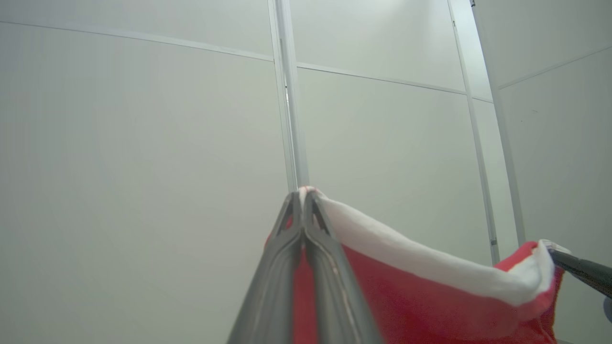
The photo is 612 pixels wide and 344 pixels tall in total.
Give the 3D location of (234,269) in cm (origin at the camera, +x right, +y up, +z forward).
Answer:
(-16.6, -19.8, 53.8)

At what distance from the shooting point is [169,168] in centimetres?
50.4

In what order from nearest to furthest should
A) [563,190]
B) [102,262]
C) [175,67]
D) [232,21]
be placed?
[102,262] → [175,67] → [232,21] → [563,190]

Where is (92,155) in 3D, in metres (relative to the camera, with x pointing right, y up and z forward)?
(-0.417, 0.055, 0.443)

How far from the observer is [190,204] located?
51.5 centimetres

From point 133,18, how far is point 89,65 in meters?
0.145

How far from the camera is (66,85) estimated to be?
1.415 feet

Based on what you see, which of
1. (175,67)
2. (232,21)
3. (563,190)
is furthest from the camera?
(563,190)

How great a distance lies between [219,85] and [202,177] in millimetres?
231

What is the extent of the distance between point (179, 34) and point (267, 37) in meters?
0.223

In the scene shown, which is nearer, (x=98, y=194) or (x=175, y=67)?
(x=98, y=194)

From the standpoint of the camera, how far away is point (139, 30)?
500 millimetres

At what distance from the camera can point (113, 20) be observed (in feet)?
1.567

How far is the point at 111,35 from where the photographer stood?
47.4cm

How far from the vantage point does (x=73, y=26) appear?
1.445ft

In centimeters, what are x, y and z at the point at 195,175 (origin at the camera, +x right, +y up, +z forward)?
(-24.9, 1.9, 52.6)

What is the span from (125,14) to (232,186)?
448 millimetres

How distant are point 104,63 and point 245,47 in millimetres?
314

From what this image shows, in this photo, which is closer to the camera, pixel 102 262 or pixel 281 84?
pixel 102 262

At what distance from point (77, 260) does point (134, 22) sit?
511mm

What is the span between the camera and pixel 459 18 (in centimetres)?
105.0

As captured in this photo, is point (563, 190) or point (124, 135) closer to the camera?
point (124, 135)

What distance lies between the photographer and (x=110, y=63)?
0.471m
